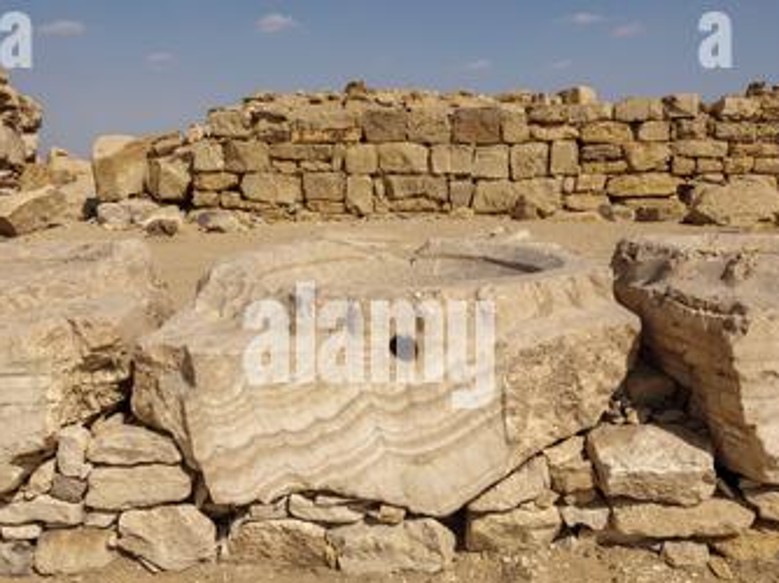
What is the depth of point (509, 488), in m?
2.64
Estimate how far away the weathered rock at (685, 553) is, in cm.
263.3
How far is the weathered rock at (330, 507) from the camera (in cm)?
258.8
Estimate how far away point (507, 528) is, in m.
2.66
